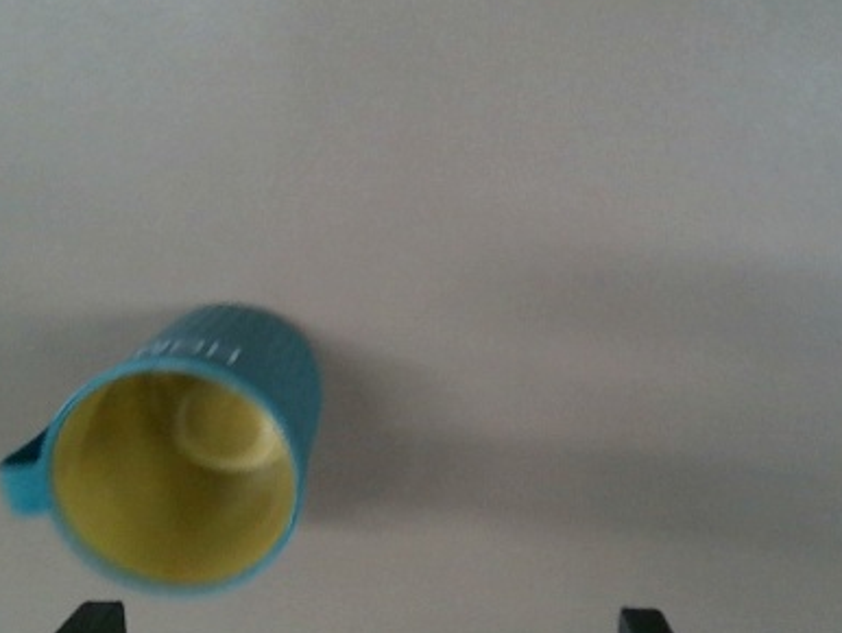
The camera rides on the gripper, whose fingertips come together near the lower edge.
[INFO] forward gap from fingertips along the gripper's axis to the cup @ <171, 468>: 7.3 in
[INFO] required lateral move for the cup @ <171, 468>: Left
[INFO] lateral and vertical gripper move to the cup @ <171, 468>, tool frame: 3.8 in to the left, then 1.0 in down
